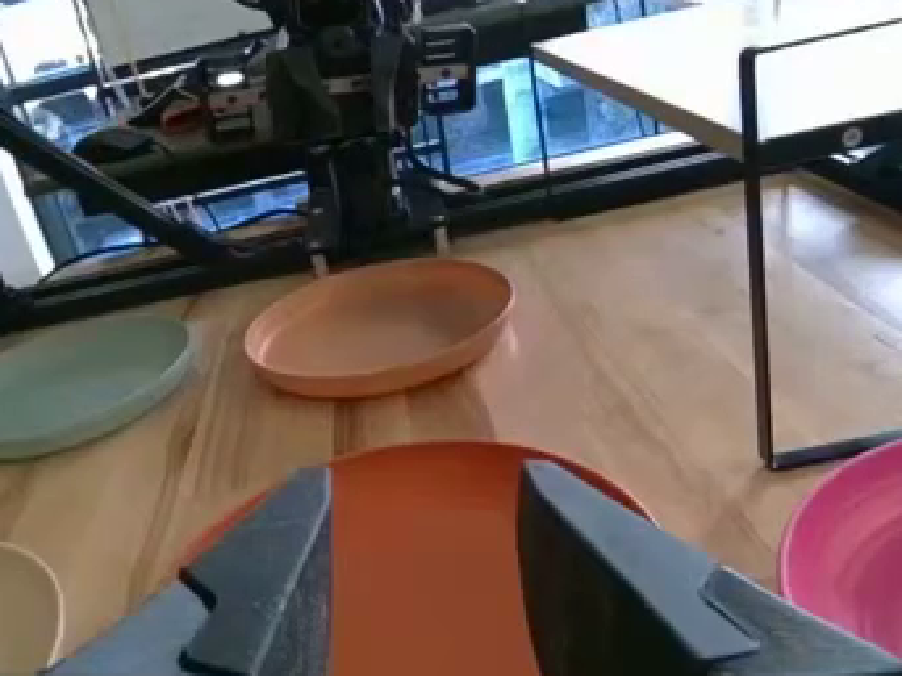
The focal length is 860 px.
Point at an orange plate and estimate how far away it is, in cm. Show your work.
Position in the image: (390, 324)
Edges: (249, 356), (512, 303)
Apparent size = √((512 − 249)² + (356 − 303)²) = 268 px
True size ≈ 18.4 cm
Depth = focal length × true size ÷ apparent size = 860 × 18.4 ÷ 268 = 59.0 cm
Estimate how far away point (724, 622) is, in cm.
6.6
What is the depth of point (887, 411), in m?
0.40
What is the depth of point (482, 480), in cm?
38.7
